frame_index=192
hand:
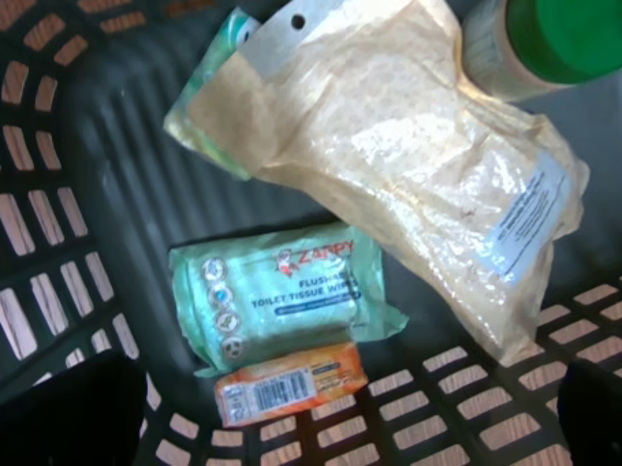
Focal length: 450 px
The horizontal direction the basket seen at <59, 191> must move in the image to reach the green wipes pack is right.
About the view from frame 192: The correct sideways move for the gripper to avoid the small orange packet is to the right.
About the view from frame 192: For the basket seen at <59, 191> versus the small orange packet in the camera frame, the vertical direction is up.
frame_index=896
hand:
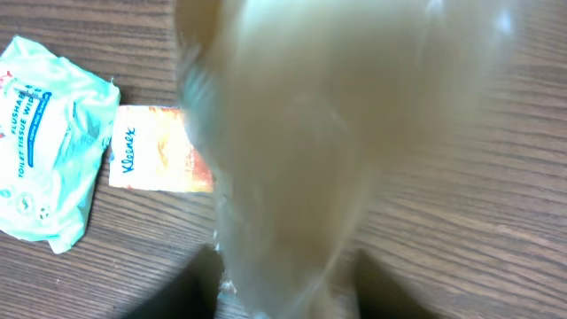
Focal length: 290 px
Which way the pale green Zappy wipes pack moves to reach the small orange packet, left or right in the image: right.
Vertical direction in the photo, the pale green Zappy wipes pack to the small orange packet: down.
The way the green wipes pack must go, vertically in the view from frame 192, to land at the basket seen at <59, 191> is up.
